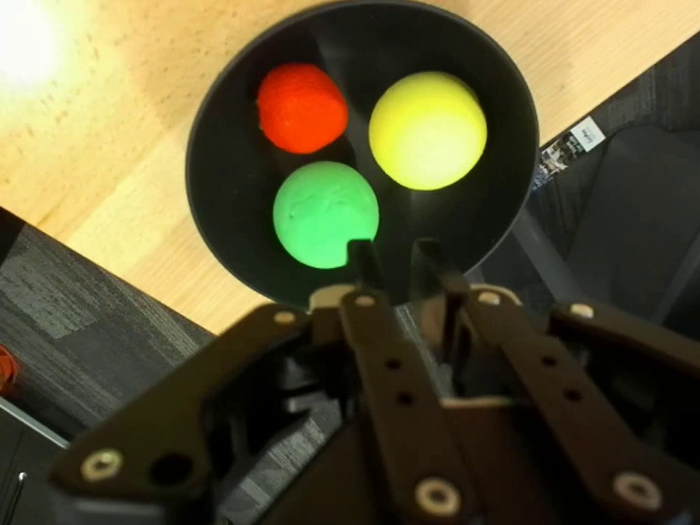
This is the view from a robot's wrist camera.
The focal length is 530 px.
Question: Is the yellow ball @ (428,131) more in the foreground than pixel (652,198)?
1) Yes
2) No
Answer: 1) Yes

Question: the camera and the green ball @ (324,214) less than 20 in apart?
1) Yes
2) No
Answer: 1) Yes

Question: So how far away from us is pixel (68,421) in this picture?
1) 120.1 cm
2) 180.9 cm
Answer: 2) 180.9 cm

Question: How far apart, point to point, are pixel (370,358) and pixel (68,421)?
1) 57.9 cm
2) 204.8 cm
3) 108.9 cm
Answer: 2) 204.8 cm

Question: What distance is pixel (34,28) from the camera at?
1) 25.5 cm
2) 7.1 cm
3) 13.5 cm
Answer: 1) 25.5 cm

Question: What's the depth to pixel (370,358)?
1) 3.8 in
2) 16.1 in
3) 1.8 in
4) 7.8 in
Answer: 1) 3.8 in

